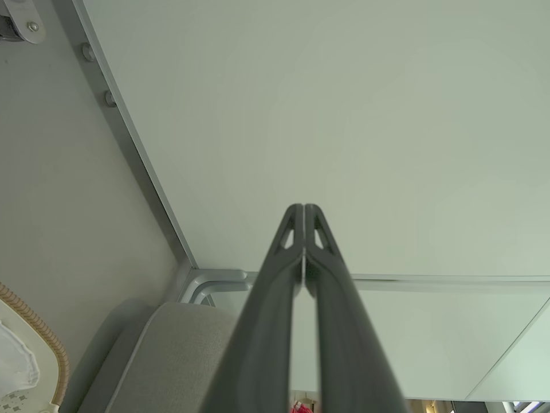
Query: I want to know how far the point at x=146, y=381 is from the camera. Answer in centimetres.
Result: around 55.7 cm
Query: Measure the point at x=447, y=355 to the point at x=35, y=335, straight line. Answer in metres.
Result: around 1.196 m
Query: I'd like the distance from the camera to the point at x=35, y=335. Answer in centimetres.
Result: around 36.4 cm
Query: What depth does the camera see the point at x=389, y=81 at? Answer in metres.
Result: around 0.477 m
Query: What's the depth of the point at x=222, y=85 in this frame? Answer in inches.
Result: around 21.2 in
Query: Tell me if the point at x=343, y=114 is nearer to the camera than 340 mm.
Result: no
